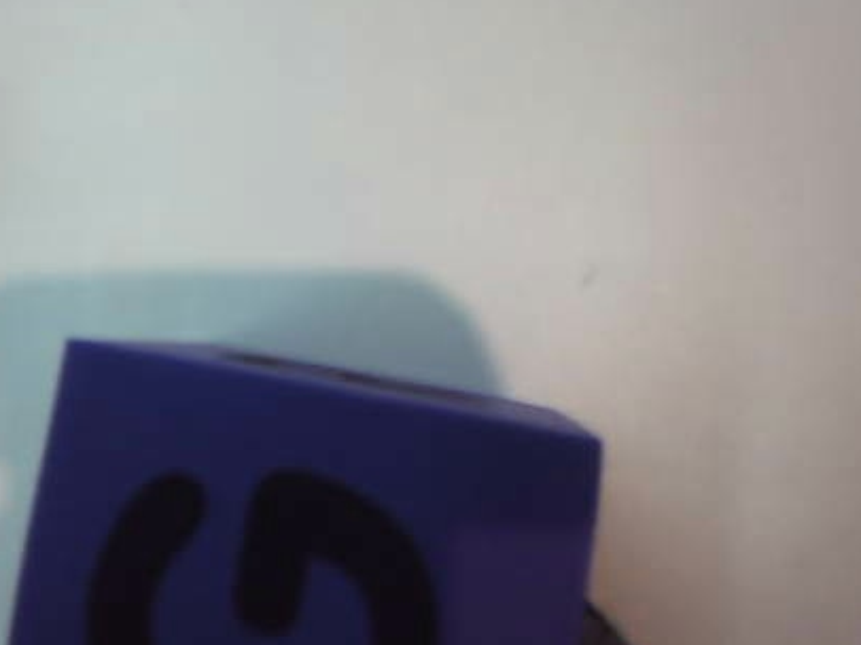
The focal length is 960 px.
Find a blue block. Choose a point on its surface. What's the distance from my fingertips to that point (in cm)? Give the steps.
Where the fingertips would meet: at (235, 617), depth ≈ 9.5 cm
Blue block: at (276, 548), depth ≈ 8.5 cm
Ahead = object depth − fingertip depth = 8.5 − 9.5 = -1.0 cm
Right of the fingertips ≈ 0.5 cm
Down from the fingertips ≈ -1.0 cm
Straight-line distance = √(ahead² + right² + down²) = √((-1.0)² + 0.5² + (-1.0)²) = 1.5 cm
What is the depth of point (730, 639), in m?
0.126
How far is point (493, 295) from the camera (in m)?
0.135
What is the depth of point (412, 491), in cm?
8.4
